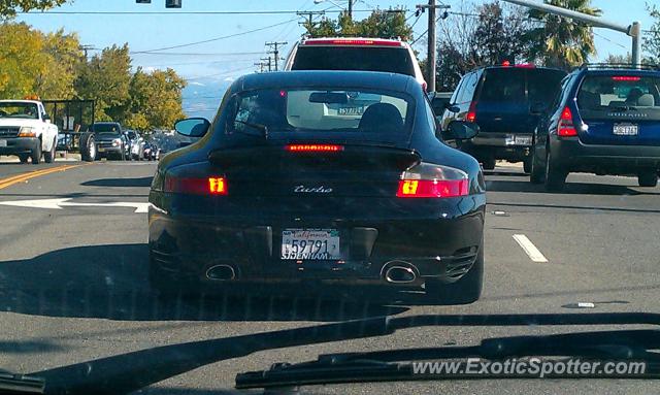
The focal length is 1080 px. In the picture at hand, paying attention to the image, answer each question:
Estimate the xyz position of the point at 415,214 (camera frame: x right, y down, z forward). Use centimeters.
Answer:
(53, 10, 673)

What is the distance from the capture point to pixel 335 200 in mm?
6715

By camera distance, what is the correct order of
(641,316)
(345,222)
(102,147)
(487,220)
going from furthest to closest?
(102,147) → (487,220) → (345,222) → (641,316)

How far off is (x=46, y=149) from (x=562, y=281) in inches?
856

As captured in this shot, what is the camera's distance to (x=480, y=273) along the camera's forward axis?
7.36 metres

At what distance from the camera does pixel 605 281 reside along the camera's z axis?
28.3 feet

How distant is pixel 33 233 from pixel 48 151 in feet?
58.7

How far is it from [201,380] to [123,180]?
1310cm

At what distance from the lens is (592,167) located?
15.2 m

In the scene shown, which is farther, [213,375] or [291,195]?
[291,195]

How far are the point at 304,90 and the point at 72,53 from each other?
240ft

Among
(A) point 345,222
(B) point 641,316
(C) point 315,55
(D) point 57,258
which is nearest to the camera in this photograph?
(B) point 641,316

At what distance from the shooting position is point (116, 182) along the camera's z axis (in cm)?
1800

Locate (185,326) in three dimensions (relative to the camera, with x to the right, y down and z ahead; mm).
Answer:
(-934, 831, 6961)

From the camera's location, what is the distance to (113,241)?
10.6 metres

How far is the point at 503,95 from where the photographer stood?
62.8ft

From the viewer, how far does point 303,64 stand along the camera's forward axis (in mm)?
15180

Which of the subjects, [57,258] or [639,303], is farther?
[57,258]

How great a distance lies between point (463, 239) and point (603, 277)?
2.33m

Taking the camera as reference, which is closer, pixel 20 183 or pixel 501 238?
pixel 501 238

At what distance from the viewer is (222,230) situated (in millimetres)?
6742

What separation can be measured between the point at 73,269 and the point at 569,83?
8891mm

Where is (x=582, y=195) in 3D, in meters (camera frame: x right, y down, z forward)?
(3.67, -0.03, 15.73)
